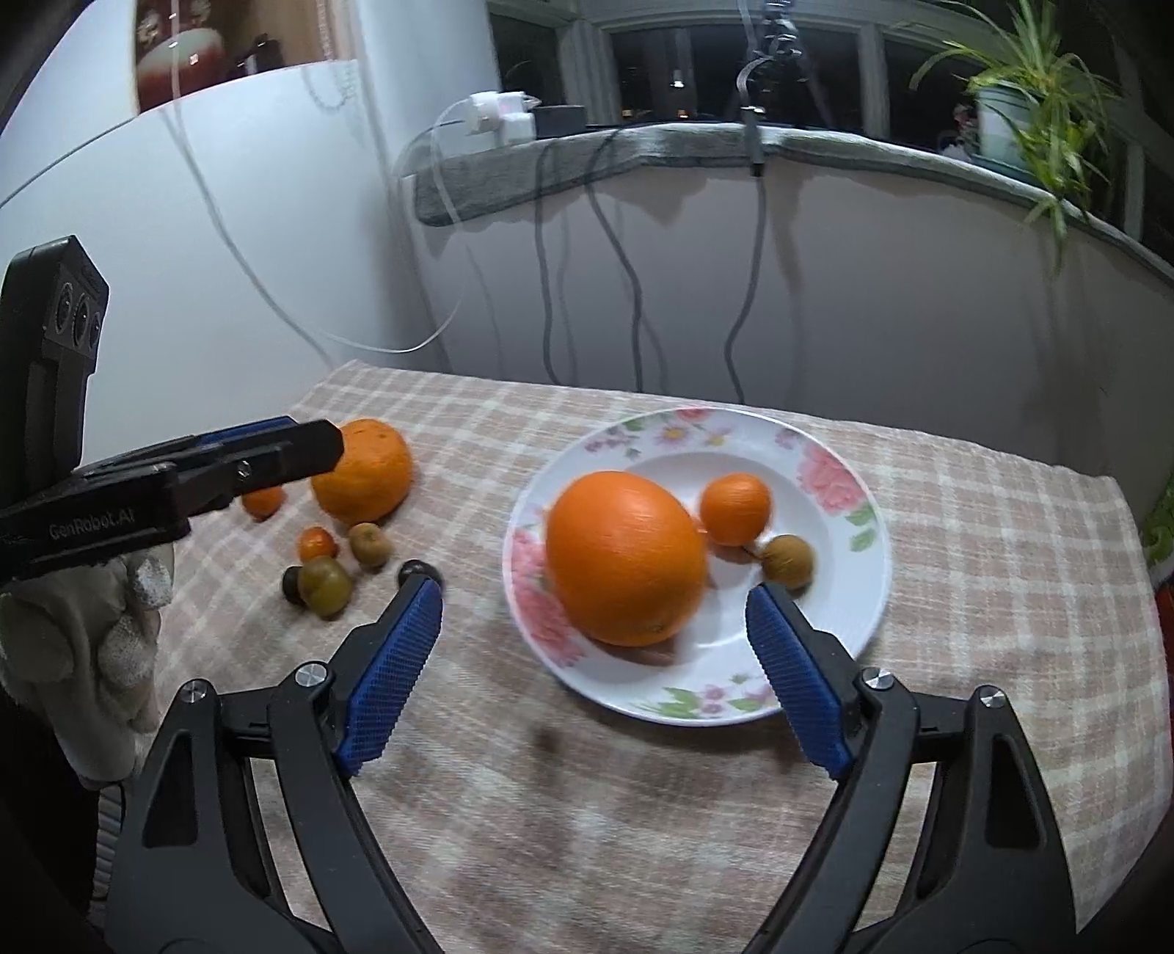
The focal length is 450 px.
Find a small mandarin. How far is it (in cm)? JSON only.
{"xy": [736, 507], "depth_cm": 19.9}
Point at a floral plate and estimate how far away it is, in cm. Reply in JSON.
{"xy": [851, 609], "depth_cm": 15.9}
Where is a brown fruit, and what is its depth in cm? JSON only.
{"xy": [787, 561], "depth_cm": 18.1}
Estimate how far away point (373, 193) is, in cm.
46.3
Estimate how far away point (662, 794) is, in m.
0.138
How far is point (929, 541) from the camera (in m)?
0.200
